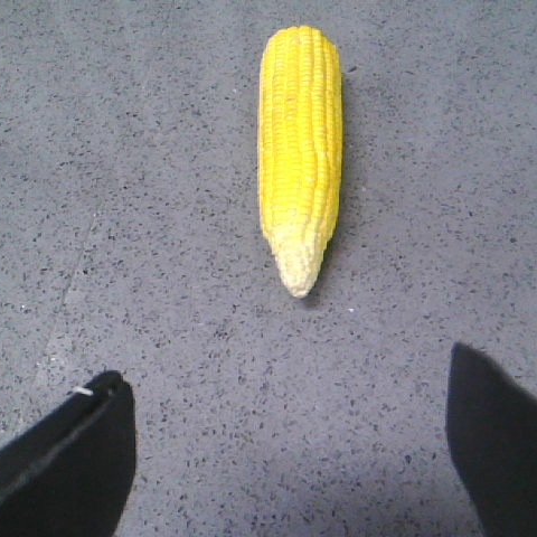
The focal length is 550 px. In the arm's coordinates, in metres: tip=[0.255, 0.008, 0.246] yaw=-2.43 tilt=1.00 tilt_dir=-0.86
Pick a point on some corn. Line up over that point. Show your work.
Corn: pixel (301, 81)
Going straight down, the gripper lands at: (303, 533)
Gap right in the picture ≈ 0.005 m
Gap up in the picture ≈ 0.224 m
Picture right, in the arm's axes = (cos(yaw), sin(yaw)) = (cos(-2.43), sin(-2.43)) = (-0.757, -0.653)
Picture up, in the arm's axes = (-sin(yaw), cos(yaw)) = (0.653, -0.757)
Move = gap right × picture right + gap up × picture up = 0.005 × (-0.757, -0.653) + 0.224 × (0.653, -0.757) = (0.142, -0.173) m
Goal = tip + move = (0.255, 0.008) + (0.142, -0.173) = (0.397, -0.165) m
Length of the move = √(0.142² + (-0.173)²) = 0.224 m
Lined up before moving (within 0.02 m)? 0.224 ≥ 0.02, so no
